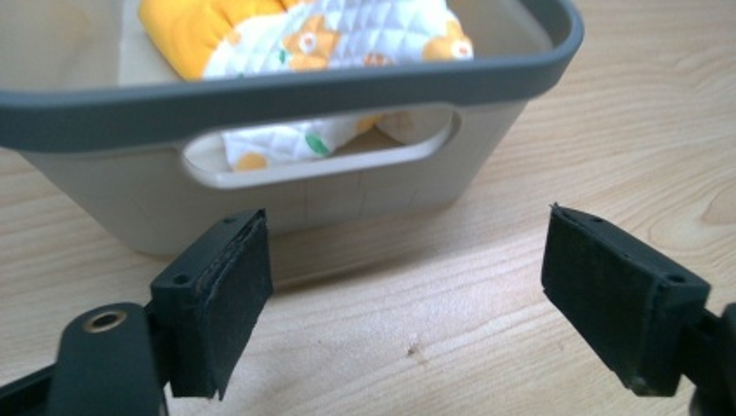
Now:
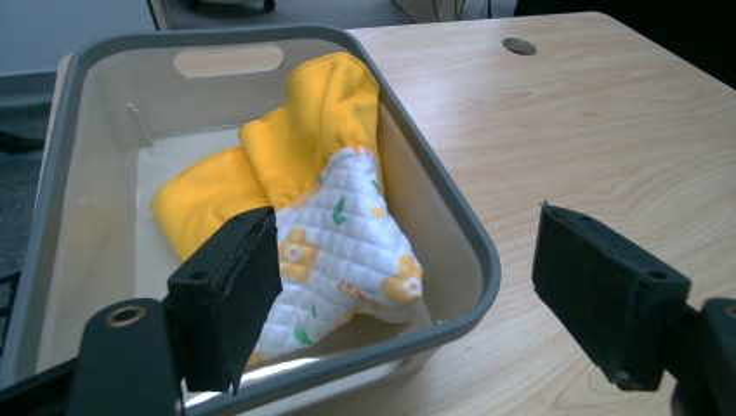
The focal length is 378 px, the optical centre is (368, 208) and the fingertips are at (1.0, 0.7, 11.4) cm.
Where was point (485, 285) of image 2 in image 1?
[558, 43]
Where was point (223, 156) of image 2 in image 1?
out of view
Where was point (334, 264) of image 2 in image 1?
[360, 40]
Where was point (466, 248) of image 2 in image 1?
[526, 26]
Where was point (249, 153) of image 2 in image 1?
out of view
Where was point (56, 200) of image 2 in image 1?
out of view
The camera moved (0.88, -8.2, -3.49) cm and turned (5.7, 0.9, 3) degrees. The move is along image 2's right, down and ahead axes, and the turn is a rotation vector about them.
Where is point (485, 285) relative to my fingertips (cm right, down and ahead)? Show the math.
Match in image 1: (558, 43)
Lens distortion: small
Without the rotation = (558, 43) rotated by (-5.7, -0.9, -3) degrees = (536, 78)
Parallax in y = 78 − 285 = -207 px
Pixels from centre = 78 − 208 = -130 px
Depth = (focal length × move down − pixels from centre × move ahead) ÷ parallax = (378 × (-8.2) − (-130) × (-3.49)) ÷ (-207) = (-3099.6 − 453.7) ÷ (-207) = -3553.3 ÷ (-207) = 17.2 cm
Right of the camera = (x − centre x) × depth ÷ focal length = (485 − 368) × 17.2 ÷ 378 = 5.3 cm
Down from the camera = (y − centre y) × depth ÷ focal length = (285 − 208) × 17.2 ÷ 378 = 3.5 cm
From the fingertips = (right, down, depth) − fingertips = (5.3, 3.5, 17.2) − (1.0, 0.7, 11.4) = (4.3, 2.8, 5.8) cm
Between the fingers? no
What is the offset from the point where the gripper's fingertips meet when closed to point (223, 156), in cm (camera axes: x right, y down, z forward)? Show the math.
Match in image 1: out of view, so can't triangulate
Estimated depth ≈ 26.4 cm
Right of the camera = (x − centre x) × depth ÷ focal length = (223 − 368) × 26.4 ÷ 378 = -10.1 cm
Down from the camera = (y − centre y) × depth ÷ focal length = (156 − 208) × 26.4 ÷ 378 = -3.6 cm
From the fingertips = (right, down, depth) − fingertips = (-10.1, -3.6, 26.4) − (1.0, 0.7, 11.4) = (-11.1, -4.3, 15.0) cm
Between the fingers? no
